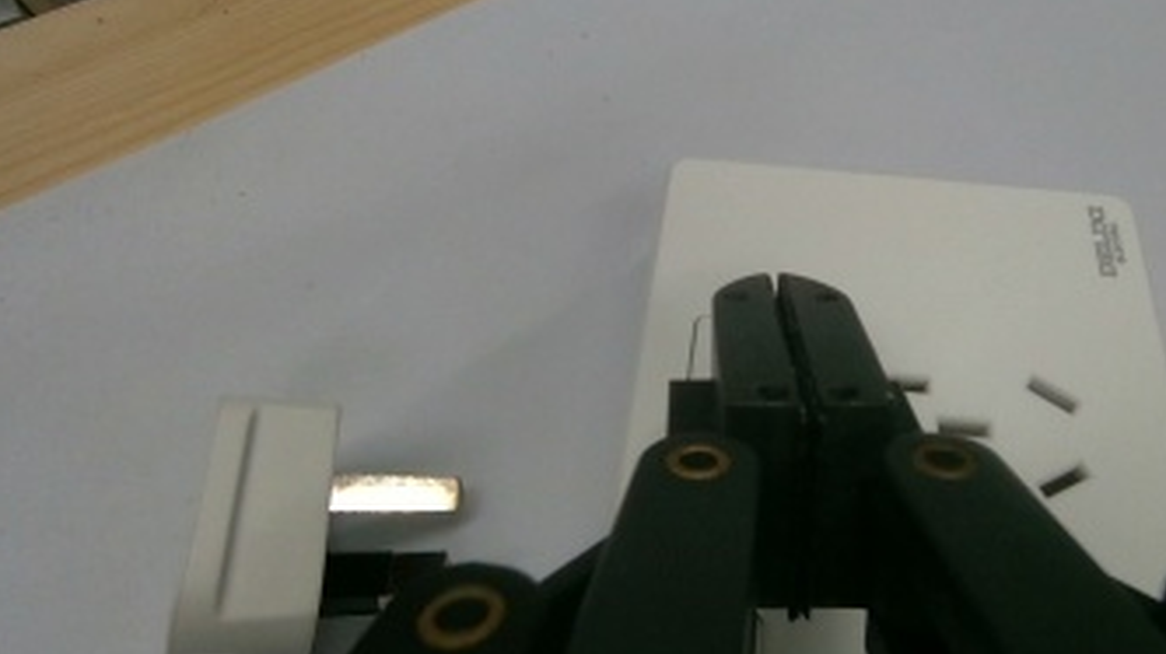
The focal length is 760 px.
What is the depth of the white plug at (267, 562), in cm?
8.8
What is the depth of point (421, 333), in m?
0.151
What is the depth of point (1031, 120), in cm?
17.9
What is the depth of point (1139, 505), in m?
0.110
